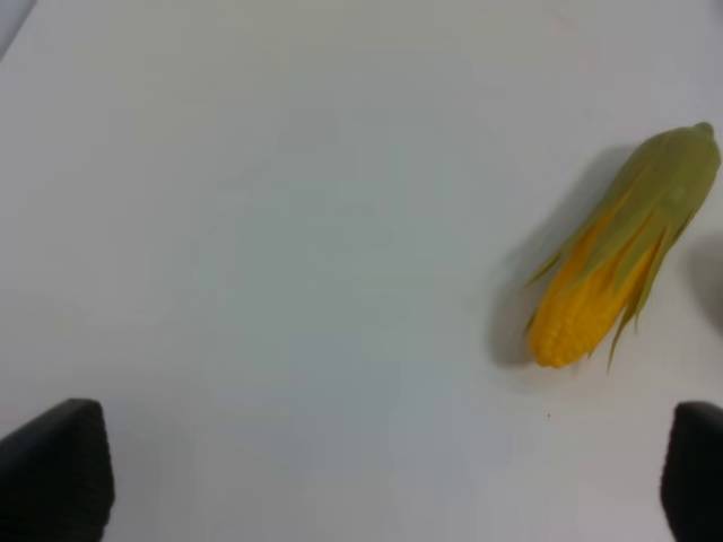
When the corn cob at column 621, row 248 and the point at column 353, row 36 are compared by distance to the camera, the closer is the corn cob at column 621, row 248.
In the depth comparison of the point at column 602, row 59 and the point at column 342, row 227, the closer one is the point at column 342, row 227.
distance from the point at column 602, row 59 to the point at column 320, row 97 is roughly 20.9 cm
